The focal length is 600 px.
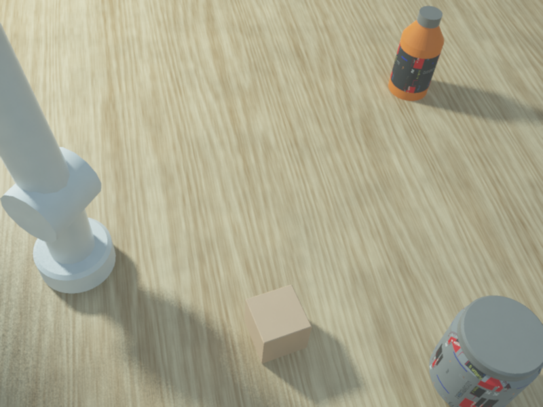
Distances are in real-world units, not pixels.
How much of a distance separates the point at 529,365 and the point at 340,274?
8.76 inches

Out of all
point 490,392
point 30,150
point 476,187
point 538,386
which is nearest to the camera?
point 30,150

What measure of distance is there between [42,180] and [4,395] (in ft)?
0.705

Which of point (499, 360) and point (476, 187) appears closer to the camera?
point (499, 360)

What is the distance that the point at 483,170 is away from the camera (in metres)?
0.774

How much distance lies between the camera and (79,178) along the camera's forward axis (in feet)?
1.800

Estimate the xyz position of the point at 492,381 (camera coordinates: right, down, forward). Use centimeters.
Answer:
(19.0, 15.4, 51.3)

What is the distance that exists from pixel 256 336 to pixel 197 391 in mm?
77

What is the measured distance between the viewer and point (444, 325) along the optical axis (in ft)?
2.084

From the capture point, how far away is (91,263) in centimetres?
61.7

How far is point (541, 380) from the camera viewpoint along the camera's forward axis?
1.982 feet

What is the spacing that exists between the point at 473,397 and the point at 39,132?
1.462 feet

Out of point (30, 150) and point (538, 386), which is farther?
point (538, 386)

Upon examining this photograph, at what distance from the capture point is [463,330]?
52.2 centimetres

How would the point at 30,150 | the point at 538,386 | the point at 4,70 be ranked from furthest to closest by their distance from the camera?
the point at 538,386 → the point at 30,150 → the point at 4,70

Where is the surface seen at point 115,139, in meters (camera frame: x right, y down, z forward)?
(-0.202, -0.083, 0.771)

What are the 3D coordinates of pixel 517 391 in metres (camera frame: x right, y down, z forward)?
(0.216, 0.165, 0.523)

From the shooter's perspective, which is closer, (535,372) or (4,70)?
(4,70)

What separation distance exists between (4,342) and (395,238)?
438mm

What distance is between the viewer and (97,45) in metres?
0.884

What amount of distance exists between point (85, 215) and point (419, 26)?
48.3cm

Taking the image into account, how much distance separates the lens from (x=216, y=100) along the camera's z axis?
826 millimetres

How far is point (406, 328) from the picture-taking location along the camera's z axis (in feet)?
2.070
